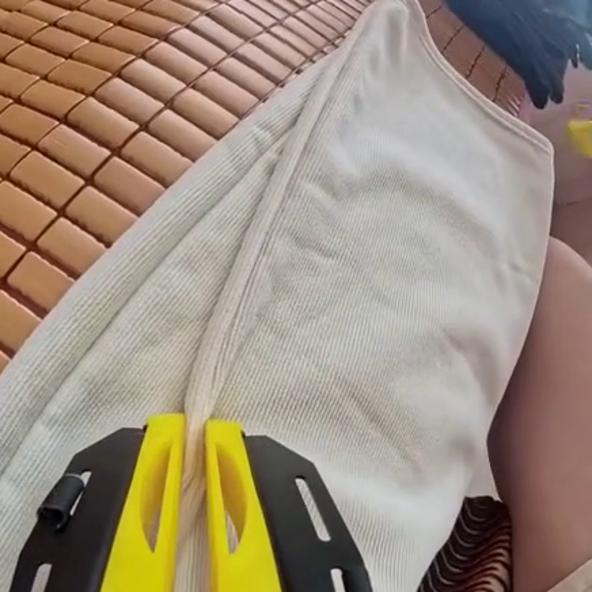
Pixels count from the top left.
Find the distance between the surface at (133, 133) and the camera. ~0.211 m
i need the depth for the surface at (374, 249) ~0.242 m
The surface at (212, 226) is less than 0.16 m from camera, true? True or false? False
